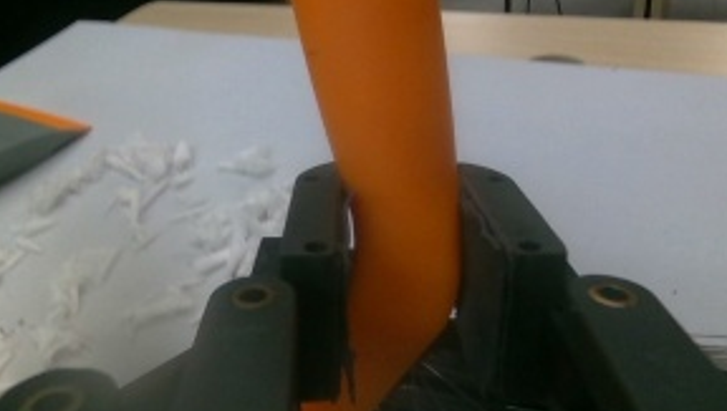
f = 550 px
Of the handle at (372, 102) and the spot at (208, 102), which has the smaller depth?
the handle at (372, 102)
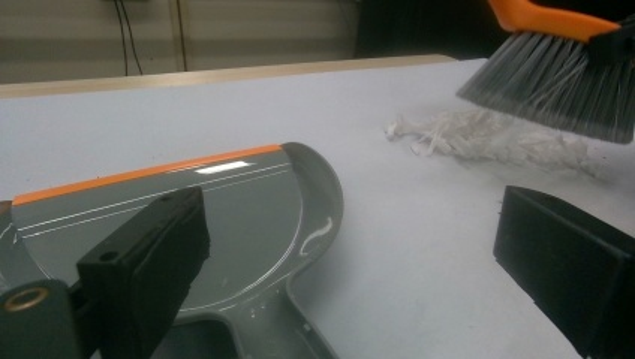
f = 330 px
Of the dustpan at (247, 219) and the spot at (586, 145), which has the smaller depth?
the dustpan at (247, 219)
